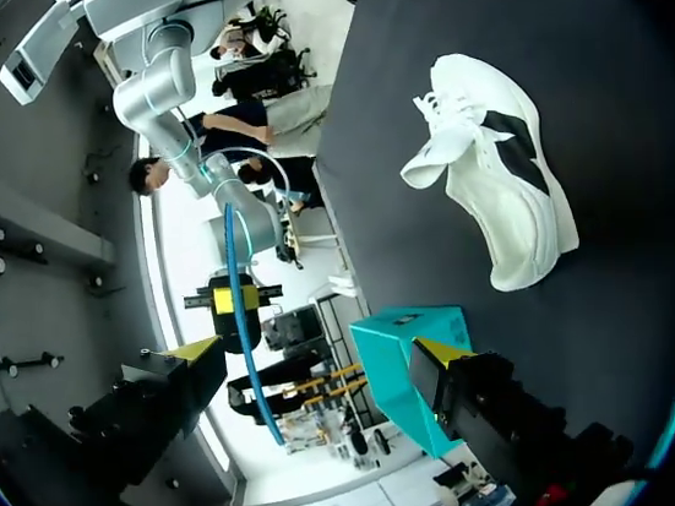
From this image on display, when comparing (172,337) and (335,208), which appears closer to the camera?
(335,208)

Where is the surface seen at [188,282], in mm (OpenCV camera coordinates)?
(-1898, 392, 2904)

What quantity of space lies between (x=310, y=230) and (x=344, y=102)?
2.672 meters

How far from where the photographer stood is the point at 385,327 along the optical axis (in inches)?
21.25

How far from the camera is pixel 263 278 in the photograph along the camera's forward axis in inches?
122.07

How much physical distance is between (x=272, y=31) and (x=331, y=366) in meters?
4.823

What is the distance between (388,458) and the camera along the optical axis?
233.8 cm

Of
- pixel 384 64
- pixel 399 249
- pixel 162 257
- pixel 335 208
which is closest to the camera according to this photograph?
pixel 384 64

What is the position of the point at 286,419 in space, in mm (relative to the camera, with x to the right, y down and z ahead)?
(-622, 2167, 2808)

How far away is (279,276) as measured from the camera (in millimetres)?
3145

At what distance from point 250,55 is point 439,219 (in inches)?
176.97

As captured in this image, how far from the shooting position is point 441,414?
0.223 ft

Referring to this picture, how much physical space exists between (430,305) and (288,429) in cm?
323.2

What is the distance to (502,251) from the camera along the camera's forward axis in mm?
232

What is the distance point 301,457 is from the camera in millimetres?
2716

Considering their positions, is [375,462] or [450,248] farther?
[375,462]

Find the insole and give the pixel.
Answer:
[238,313]

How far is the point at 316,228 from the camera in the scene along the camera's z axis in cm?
329.9
